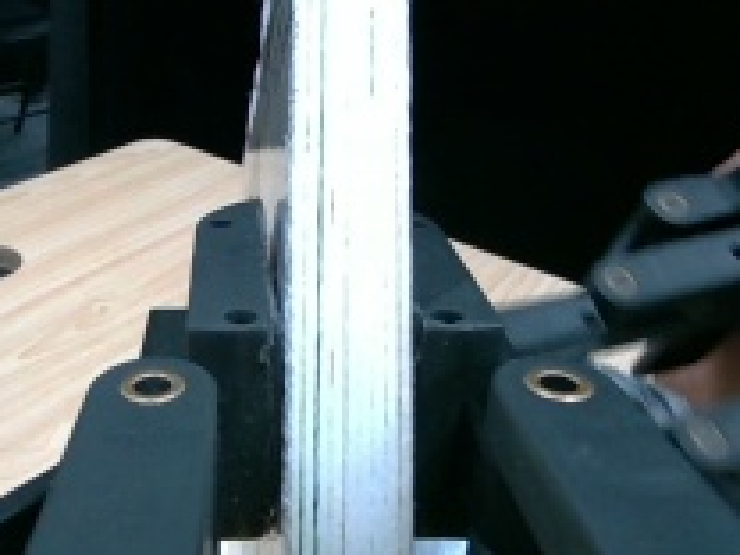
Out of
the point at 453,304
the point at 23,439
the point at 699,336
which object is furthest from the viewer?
the point at 23,439

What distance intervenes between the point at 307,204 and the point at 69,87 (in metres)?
1.480

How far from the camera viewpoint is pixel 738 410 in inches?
5.14

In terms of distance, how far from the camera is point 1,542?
0.216ft

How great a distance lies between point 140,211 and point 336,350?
508 mm

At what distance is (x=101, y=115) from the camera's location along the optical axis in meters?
1.382

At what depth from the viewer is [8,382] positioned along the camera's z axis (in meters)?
0.370

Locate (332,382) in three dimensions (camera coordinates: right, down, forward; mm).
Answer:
(-4, 10, 76)

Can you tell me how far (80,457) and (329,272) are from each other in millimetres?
30

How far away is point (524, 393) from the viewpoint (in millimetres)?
78

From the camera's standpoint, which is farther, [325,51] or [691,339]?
[691,339]

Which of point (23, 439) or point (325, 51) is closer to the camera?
point (325, 51)

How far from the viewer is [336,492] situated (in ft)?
0.238

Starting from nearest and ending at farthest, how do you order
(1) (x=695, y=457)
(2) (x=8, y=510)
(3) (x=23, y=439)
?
1. (2) (x=8, y=510)
2. (1) (x=695, y=457)
3. (3) (x=23, y=439)

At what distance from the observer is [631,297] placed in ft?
0.469

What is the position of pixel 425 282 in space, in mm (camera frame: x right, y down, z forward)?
(6, 1, 93)

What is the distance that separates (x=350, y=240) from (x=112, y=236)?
473 mm

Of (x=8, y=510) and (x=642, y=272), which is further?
(x=642, y=272)

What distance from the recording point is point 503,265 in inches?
21.96

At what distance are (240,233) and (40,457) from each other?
277 millimetres

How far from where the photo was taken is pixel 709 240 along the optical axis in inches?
5.92

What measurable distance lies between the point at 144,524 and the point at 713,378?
15.4 centimetres

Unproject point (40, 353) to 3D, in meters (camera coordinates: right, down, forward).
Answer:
(-0.178, 0.041, 0.395)
